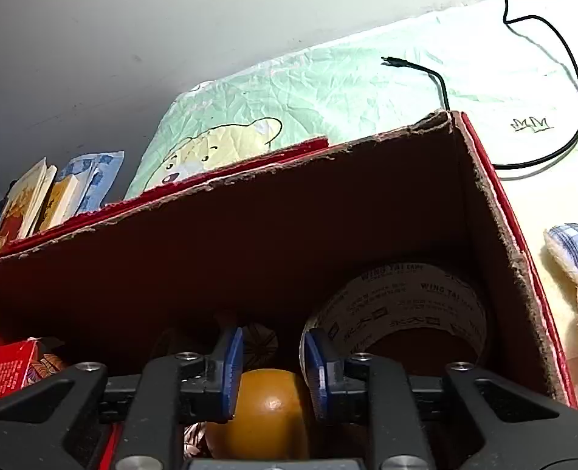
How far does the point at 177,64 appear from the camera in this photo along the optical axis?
0.584 m

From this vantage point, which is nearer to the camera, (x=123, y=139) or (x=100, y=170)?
(x=100, y=170)

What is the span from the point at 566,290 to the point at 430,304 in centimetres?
9.6

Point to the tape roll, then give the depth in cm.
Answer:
(403, 318), 19.4 cm

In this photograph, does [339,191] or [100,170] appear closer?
[339,191]

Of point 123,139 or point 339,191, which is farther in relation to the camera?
point 123,139

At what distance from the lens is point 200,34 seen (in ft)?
1.814

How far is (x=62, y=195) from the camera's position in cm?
53.1

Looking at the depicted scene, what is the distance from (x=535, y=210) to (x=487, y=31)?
0.280 meters

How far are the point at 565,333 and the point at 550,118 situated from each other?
0.629 feet

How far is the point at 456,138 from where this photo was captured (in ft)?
0.473

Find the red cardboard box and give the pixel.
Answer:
(506, 209)

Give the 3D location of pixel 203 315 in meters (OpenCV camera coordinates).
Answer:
(-0.042, 0.040, 0.218)

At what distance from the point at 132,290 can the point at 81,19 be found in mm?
501

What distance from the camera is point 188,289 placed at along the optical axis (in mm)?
211

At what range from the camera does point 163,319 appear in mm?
222

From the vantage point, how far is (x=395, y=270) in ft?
0.611

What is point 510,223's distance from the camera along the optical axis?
4.25 inches

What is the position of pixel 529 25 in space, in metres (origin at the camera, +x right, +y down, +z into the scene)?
(0.269, -0.230, 0.410)
